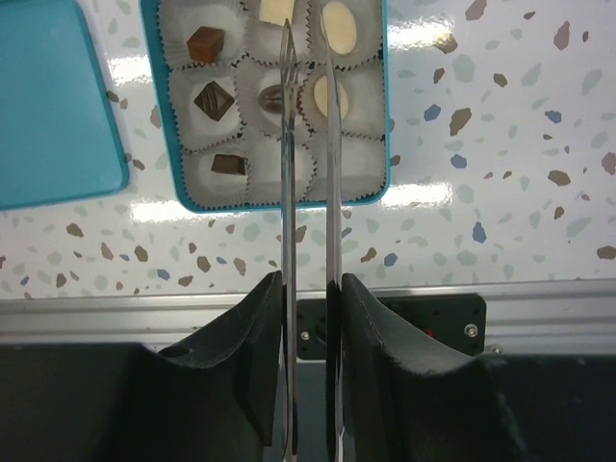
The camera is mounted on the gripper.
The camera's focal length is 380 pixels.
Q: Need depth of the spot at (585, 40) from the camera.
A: 12.2 inches
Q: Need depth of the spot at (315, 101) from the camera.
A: 13.0 inches
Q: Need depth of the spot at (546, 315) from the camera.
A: 15.1 inches
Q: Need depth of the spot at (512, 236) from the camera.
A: 14.4 inches
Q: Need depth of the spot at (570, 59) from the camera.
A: 12.4 inches
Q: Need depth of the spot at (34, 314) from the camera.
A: 17.7 inches
